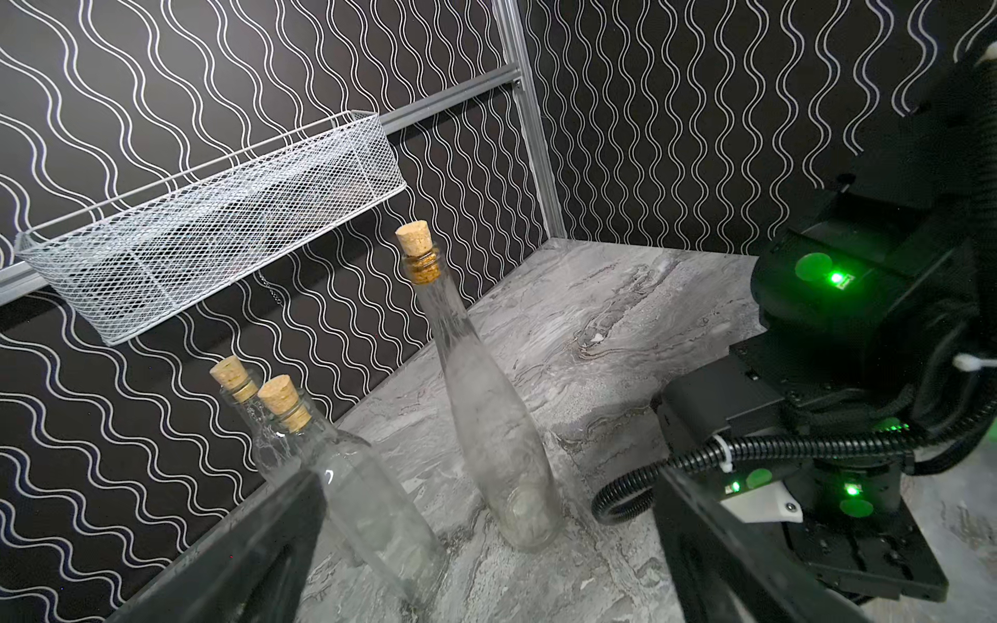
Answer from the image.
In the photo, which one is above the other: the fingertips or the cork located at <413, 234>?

the cork located at <413, 234>

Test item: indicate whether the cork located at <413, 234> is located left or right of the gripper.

left

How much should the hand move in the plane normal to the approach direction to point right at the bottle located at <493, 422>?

0.2 cm to the right; 13.2 cm down

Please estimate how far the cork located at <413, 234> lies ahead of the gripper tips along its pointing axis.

15.5 cm

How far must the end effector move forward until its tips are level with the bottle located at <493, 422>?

15.2 cm

